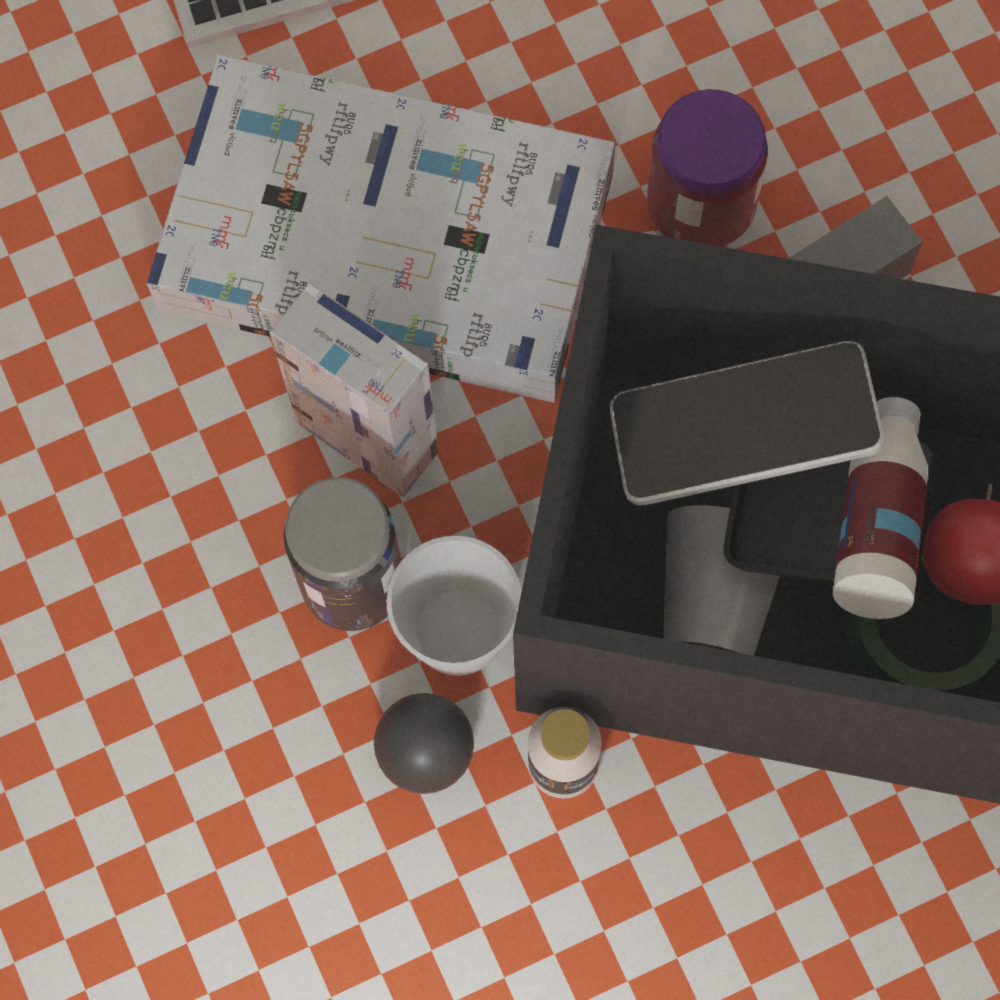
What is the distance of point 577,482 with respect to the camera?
1.587m

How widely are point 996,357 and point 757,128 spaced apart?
232mm

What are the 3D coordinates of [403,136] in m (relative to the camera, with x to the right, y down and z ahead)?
(-0.067, -0.251, 1.675)

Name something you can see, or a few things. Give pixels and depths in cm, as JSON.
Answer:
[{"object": "box", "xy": [357, 389], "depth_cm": 149.0}, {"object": "cup", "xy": [454, 603], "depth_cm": 163.1}]

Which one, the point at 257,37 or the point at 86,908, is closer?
the point at 86,908

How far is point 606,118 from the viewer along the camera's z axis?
68.37 inches

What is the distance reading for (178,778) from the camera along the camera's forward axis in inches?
63.15

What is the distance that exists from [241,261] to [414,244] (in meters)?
0.118

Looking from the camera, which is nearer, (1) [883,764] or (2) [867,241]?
(1) [883,764]

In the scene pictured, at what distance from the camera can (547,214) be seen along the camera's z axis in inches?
65.23

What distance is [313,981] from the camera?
1.565 meters

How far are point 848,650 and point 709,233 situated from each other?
30.2cm

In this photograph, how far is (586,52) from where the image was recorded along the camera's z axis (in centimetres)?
175.2

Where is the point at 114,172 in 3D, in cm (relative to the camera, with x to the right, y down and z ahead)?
(-27.5, -23.3, 173.0)

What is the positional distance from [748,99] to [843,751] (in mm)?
493

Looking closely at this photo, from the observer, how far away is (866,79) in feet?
5.716

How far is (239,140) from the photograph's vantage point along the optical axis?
1676 millimetres

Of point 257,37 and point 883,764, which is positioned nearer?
point 883,764
